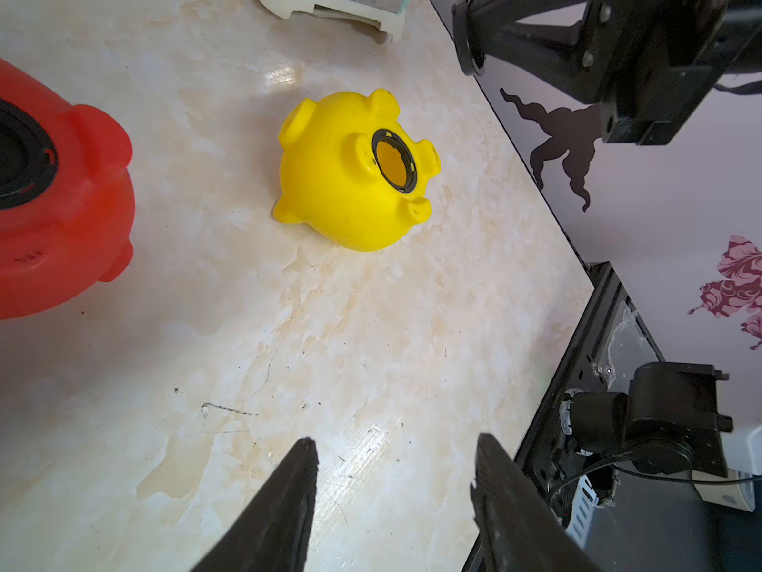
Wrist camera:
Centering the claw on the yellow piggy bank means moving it 2.4 cm to the left and 5.1 cm up.
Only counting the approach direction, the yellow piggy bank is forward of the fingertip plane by 14.5 cm.
